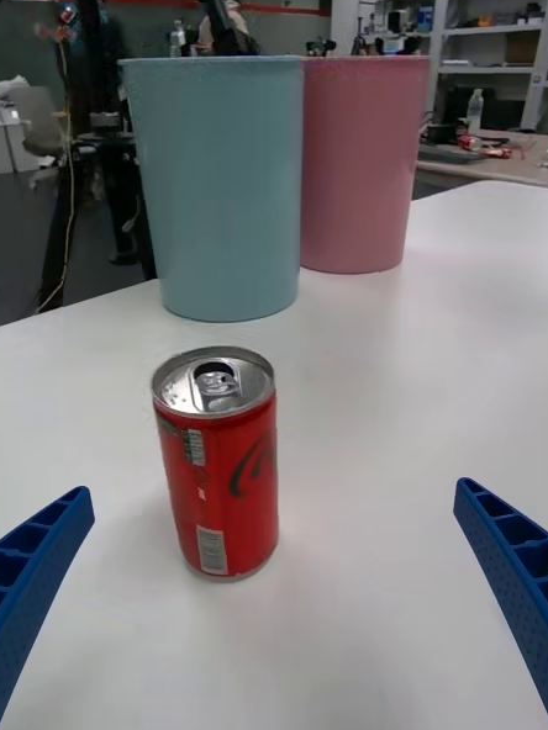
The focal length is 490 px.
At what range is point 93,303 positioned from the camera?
516 mm

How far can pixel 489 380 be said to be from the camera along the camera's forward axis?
0.375 m

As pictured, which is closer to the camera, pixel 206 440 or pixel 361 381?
pixel 206 440

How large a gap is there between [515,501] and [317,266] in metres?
0.377

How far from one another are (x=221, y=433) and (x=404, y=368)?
24.3 cm

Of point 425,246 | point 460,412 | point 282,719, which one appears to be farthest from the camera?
point 425,246

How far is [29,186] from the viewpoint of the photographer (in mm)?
5575

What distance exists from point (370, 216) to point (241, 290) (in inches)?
7.38

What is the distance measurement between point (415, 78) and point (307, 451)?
0.402m

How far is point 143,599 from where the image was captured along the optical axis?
225mm

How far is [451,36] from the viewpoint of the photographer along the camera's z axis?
250.49 inches

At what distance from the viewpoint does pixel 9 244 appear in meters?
3.589

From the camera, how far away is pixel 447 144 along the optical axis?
6.870ft

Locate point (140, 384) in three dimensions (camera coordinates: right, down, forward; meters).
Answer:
(-0.107, 0.015, 0.386)

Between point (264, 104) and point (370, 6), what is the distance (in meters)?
8.213

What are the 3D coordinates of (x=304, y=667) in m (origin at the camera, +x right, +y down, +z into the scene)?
(0.012, 0.123, 0.197)

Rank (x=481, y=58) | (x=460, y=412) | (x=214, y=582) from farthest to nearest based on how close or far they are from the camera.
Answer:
(x=481, y=58) > (x=460, y=412) > (x=214, y=582)

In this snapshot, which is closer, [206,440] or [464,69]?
[206,440]

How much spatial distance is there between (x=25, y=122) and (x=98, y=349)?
591.5 centimetres

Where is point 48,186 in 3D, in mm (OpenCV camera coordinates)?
(-2550, -2020, 5444)

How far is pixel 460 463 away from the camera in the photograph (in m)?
0.297

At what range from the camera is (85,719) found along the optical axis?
182mm

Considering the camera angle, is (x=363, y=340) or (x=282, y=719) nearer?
(x=282, y=719)
